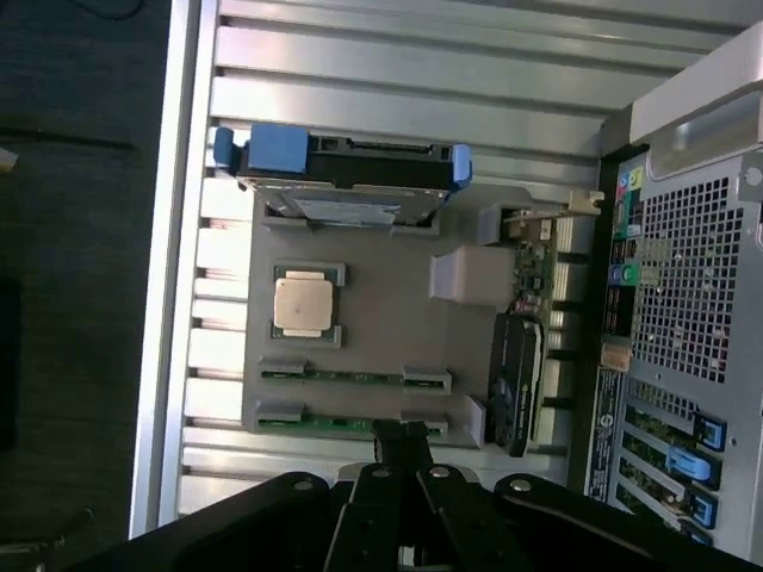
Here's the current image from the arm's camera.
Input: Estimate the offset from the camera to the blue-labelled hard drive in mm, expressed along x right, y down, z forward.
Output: [-16, -53, 218]
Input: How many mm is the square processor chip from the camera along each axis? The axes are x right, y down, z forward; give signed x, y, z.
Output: [-60, 6, 351]
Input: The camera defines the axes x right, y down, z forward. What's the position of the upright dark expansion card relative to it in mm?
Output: [88, 58, 304]
